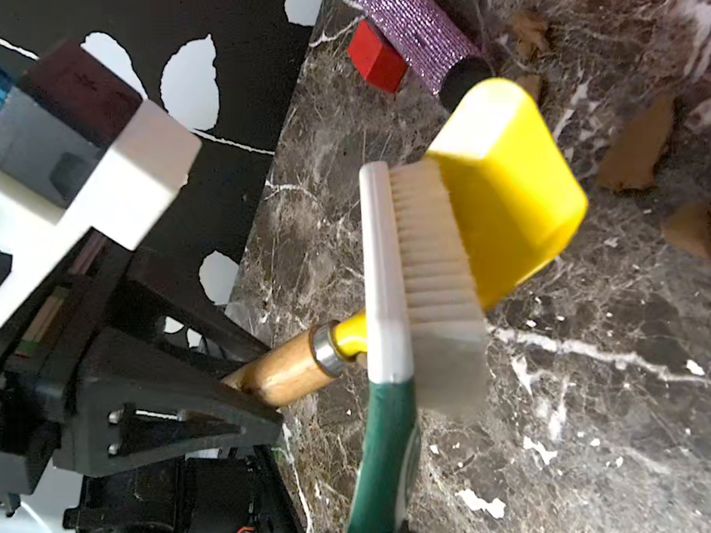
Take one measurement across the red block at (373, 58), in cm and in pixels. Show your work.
Actual size ≈ 5.8 cm
Edge pixels: (354, 36), (399, 87)
Apparent size = sqrt((399 - 354)^2 + (87 - 36)^2) = 68 px
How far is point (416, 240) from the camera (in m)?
0.139
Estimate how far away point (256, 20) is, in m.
0.632
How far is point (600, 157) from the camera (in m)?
0.239
